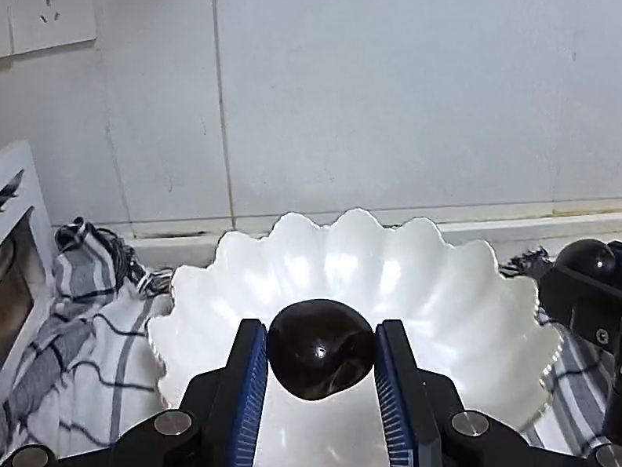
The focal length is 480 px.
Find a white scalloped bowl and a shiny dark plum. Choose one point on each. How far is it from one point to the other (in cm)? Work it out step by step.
White scalloped bowl: pixel (471, 322), depth ≈ 37.8 cm
Shiny dark plum: pixel (323, 348), depth ≈ 11.6 cm
Gap in the image plane ≈ 13.8 cm
Depth gap = 37.8 - 11.6 = 26.2 cm
Total distance = sqrt(gap in the image plane^2 + depth gap^2) = sqrt(13.8^2 + 26.2^2) = 29.6 cm
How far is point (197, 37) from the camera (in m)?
0.381
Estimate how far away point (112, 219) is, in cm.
45.5
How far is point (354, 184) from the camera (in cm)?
45.9
